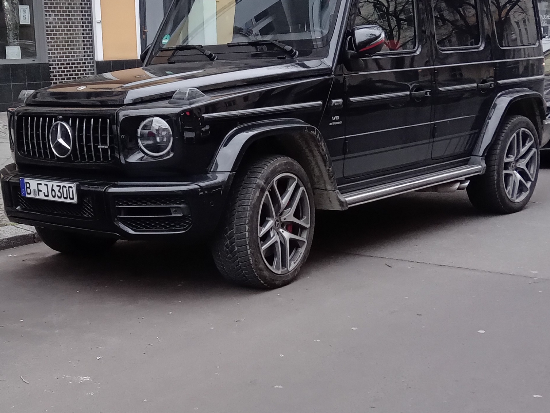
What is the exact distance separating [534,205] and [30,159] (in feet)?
14.8

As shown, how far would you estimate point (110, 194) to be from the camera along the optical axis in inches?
173

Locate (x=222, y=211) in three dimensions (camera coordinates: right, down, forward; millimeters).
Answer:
(-300, 27, 4497)

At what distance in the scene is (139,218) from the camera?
4.45 meters

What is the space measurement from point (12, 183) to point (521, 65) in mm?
4414

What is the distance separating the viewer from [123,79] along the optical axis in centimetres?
487

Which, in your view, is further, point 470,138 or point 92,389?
point 470,138

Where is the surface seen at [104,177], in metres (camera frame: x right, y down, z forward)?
(-0.99, -0.17, 4.54)

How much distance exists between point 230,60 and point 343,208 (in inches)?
49.4

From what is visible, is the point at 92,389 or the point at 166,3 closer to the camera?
the point at 92,389

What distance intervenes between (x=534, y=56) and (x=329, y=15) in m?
2.72

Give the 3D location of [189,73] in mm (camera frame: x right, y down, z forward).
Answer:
(-533, -824, 4816)

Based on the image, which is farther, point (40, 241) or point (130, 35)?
point (130, 35)

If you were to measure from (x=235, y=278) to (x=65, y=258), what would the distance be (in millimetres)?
1607

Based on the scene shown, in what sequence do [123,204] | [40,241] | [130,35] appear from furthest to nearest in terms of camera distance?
1. [130,35]
2. [40,241]
3. [123,204]

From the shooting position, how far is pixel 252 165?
15.4 feet

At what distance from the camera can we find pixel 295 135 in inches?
193

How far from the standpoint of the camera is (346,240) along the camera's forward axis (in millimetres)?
6113

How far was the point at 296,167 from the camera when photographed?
4889 millimetres

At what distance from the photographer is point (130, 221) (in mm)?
4448

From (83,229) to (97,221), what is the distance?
15cm

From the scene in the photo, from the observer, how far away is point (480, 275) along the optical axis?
5.15 metres

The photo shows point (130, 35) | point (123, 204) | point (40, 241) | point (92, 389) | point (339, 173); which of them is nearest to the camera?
point (92, 389)
